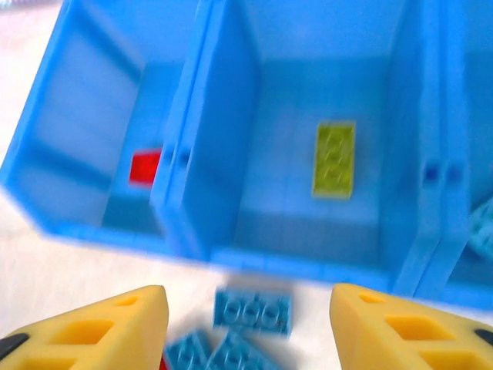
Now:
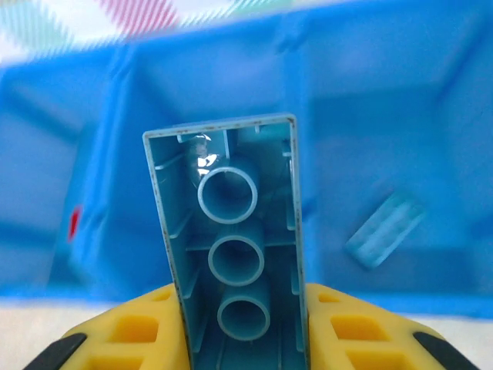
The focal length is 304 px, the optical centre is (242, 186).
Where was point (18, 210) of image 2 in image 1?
[79, 144]
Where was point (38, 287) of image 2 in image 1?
[97, 229]
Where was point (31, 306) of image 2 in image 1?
[82, 248]
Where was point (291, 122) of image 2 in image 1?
moved
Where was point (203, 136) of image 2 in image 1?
moved
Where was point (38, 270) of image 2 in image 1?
[93, 211]
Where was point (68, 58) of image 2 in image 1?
out of view
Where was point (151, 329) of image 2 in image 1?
on the gripper
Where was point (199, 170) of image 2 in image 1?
moved
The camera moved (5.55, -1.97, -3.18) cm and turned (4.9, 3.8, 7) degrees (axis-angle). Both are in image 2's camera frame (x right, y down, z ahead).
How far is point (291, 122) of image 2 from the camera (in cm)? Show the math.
Match in image 1: it moved, so can't triangulate
Depth by eye ≈ 6.1 cm
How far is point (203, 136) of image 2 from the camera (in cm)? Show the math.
Match in image 1: it moved, so can't triangulate
Depth by eye ≈ 7.3 cm
